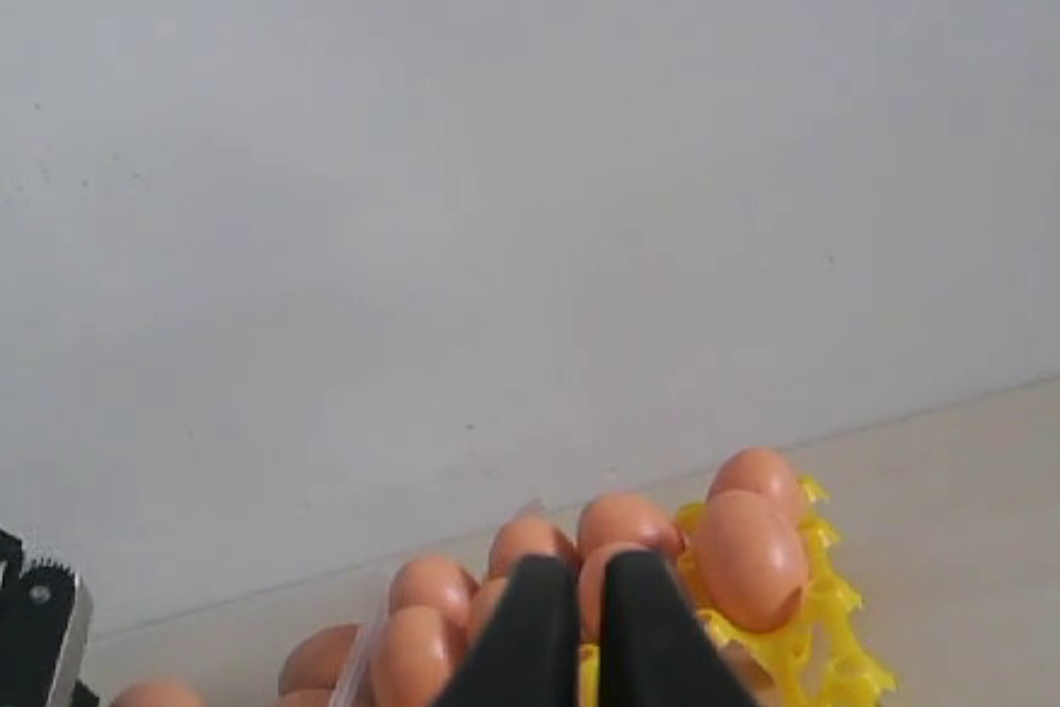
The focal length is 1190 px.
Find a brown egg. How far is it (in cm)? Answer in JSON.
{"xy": [749, 548], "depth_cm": 43.9}
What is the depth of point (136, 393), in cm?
67.6
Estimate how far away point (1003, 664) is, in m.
0.447
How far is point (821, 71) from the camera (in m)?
0.567
